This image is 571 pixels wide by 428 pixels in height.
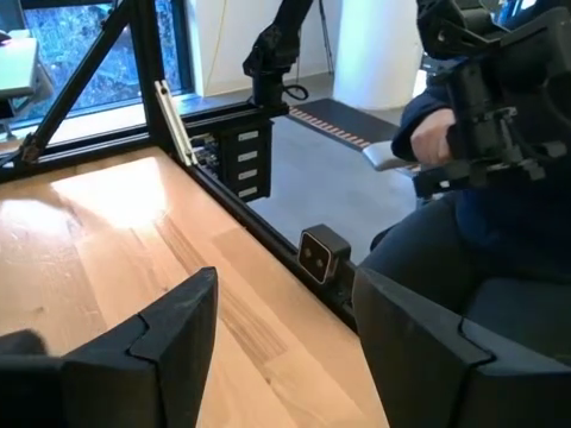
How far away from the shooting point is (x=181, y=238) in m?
0.465

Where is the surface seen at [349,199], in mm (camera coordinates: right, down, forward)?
(337, -80, 2122)

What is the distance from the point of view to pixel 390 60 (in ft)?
10.518

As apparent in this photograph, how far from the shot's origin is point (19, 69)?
2.837 feet

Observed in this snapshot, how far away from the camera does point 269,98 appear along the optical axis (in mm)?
792

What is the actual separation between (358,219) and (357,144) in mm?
957

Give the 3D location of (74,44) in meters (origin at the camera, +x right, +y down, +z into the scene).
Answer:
(-1.640, -1.317, 2.851)

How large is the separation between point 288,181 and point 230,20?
165.2 centimetres

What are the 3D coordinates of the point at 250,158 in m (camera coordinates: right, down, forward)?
(-0.076, -0.117, 0.816)

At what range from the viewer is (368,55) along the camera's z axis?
3.245 m

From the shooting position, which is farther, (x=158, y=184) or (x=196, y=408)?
(x=158, y=184)

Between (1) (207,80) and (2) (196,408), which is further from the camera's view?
(1) (207,80)

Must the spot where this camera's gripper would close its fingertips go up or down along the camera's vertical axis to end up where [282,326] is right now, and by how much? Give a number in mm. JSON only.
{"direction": "down", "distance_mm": 84}

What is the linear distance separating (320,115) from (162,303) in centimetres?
327.5

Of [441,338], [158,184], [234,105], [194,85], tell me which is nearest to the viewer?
[441,338]

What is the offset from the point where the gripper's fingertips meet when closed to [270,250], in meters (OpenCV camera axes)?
(-0.019, 0.023, 0.349)

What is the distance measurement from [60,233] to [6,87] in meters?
0.505

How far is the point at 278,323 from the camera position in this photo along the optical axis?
1.184 ft

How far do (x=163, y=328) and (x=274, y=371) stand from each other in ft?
0.902

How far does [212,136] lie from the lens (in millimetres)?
760

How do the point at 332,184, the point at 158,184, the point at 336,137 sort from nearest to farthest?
the point at 158,184 → the point at 332,184 → the point at 336,137

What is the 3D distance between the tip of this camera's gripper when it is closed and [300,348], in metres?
0.250

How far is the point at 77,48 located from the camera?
113.22 inches

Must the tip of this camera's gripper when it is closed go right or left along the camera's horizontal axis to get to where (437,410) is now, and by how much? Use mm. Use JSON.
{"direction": "right", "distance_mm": 25}

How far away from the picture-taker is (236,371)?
1.035 ft

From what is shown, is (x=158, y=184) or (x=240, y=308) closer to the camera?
(x=240, y=308)

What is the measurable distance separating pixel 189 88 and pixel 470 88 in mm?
3400
